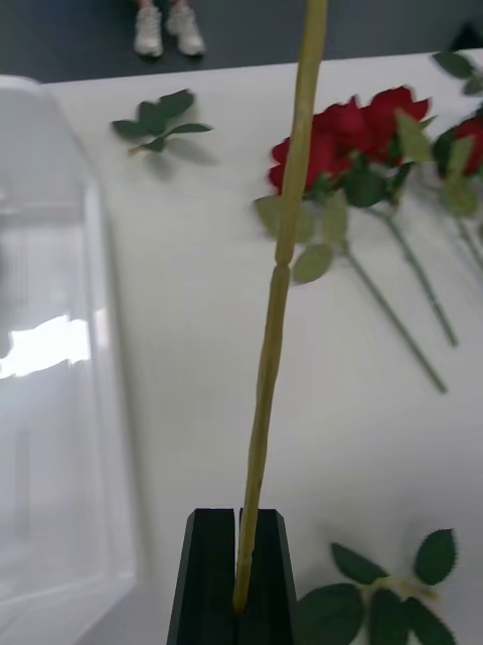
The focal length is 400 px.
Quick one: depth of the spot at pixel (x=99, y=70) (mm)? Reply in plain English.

The distance from the camera to the spot at pixel (x=99, y=70) is 1535 mm.

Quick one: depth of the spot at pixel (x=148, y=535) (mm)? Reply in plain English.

The distance from the camera to the spot at pixel (x=148, y=535) is 284 mm.

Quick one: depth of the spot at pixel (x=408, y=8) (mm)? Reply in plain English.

The distance from the camera to the spot at pixel (x=408, y=8) is 2360 mm.

